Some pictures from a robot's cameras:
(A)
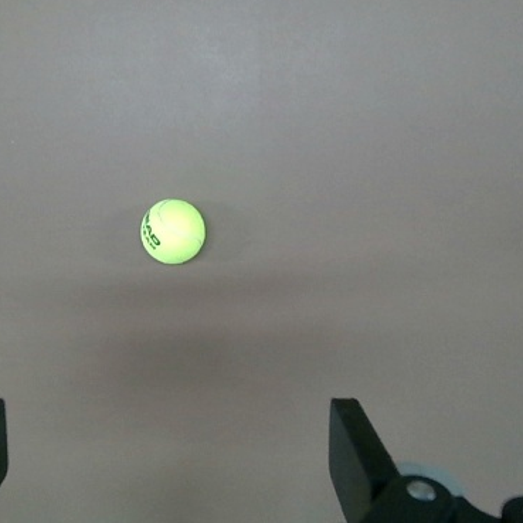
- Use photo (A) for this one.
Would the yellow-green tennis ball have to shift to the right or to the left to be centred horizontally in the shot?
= right
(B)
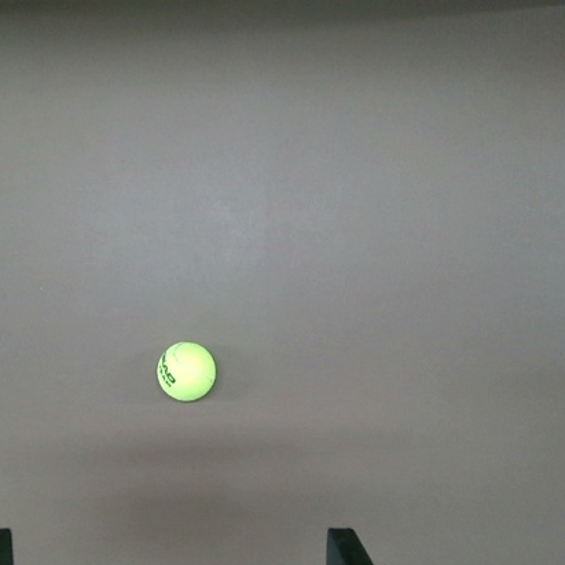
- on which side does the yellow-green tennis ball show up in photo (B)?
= left
